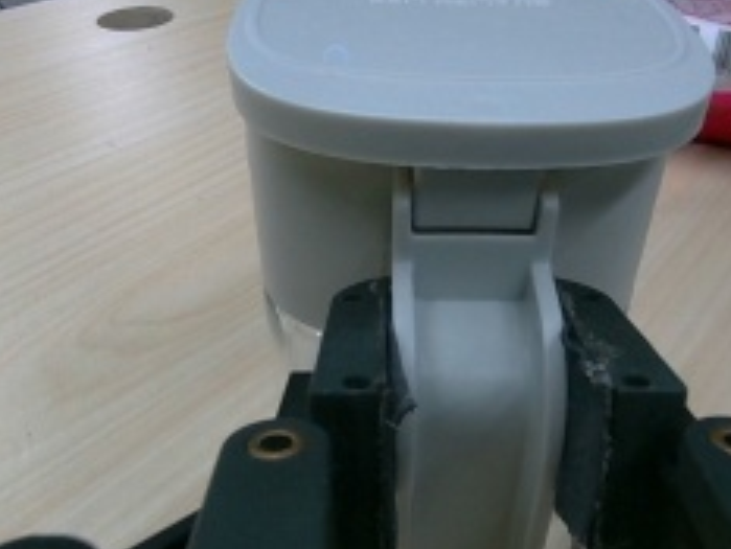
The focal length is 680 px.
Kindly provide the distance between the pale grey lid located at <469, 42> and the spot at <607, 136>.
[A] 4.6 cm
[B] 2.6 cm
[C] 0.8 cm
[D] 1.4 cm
B
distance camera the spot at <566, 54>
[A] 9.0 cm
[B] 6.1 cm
A
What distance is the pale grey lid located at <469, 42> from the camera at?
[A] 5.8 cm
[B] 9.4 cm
B
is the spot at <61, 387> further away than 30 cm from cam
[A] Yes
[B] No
B
